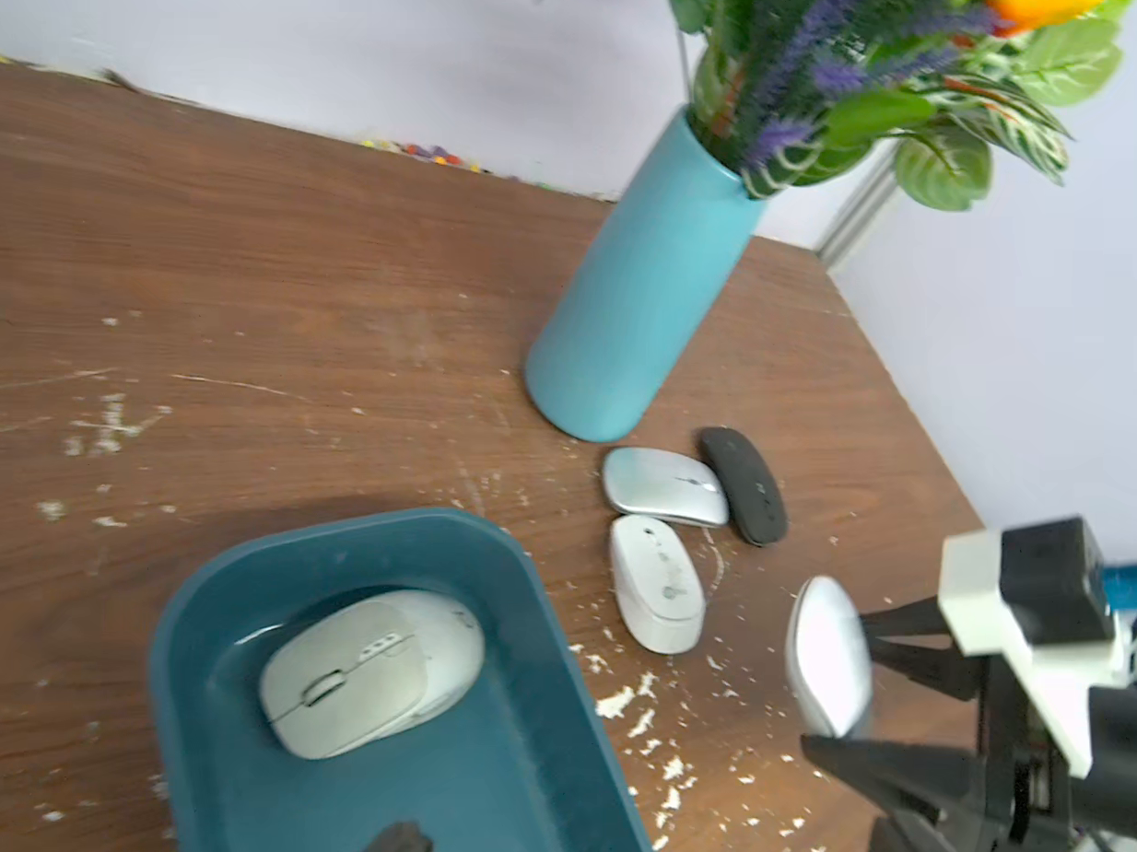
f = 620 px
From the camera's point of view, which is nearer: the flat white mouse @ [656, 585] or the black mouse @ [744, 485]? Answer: the flat white mouse
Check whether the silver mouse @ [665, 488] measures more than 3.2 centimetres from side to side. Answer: yes
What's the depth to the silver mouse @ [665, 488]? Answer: about 47.1 centimetres
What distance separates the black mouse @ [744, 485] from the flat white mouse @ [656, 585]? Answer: about 14.3 centimetres
